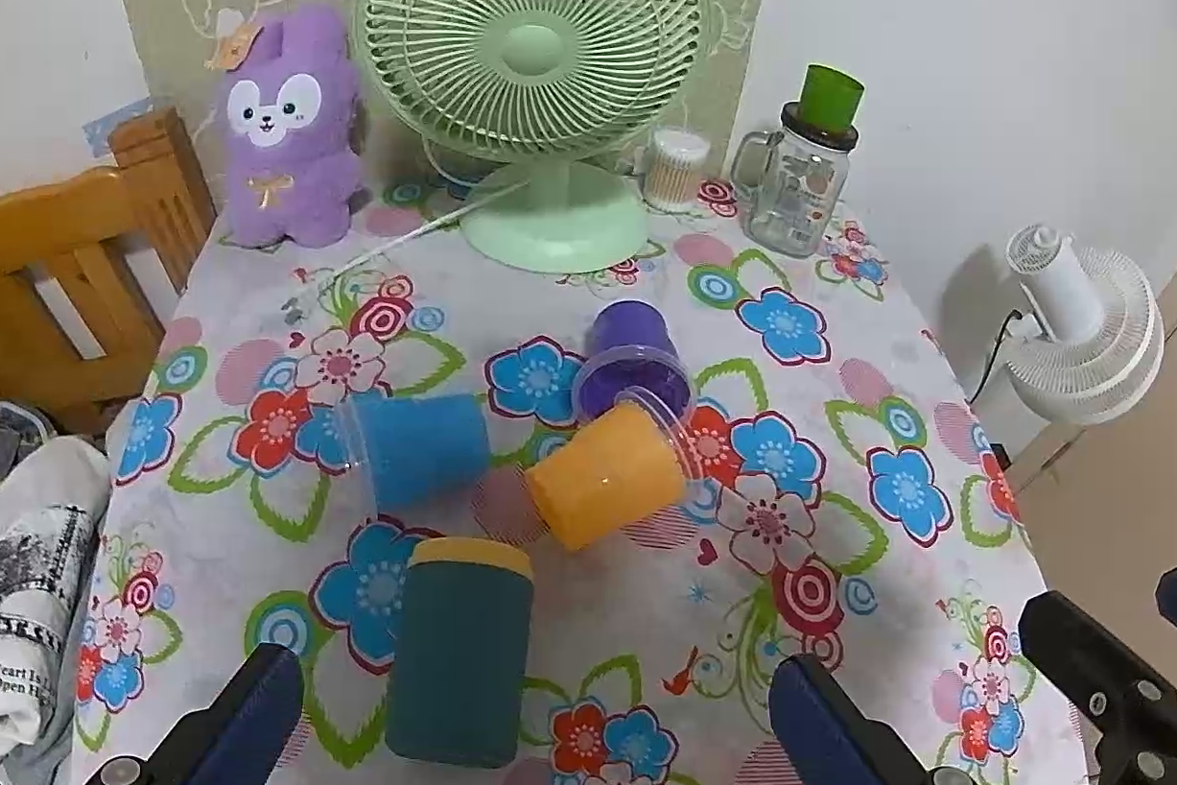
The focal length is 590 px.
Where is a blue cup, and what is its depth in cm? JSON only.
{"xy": [421, 443], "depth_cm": 32.4}
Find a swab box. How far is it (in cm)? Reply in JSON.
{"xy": [676, 170], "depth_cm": 49.5}
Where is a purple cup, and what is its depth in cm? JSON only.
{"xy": [633, 362], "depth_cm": 34.3}
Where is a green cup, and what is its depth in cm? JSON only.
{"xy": [830, 99], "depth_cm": 37.3}
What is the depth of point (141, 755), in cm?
27.2
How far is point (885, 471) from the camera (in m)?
0.39
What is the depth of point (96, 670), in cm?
29.5
